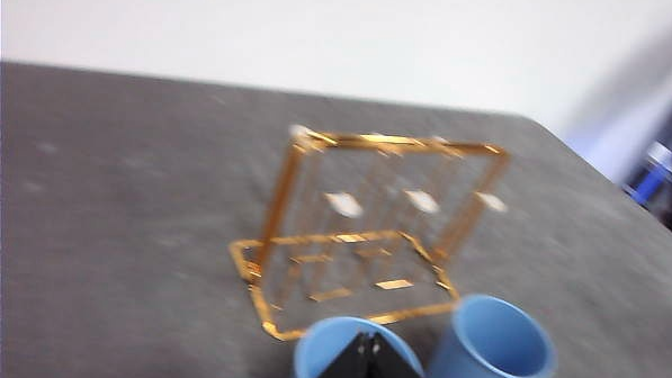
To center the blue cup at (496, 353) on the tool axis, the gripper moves 11 cm to the right and 17 cm down.
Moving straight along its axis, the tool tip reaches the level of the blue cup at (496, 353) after 27 cm.
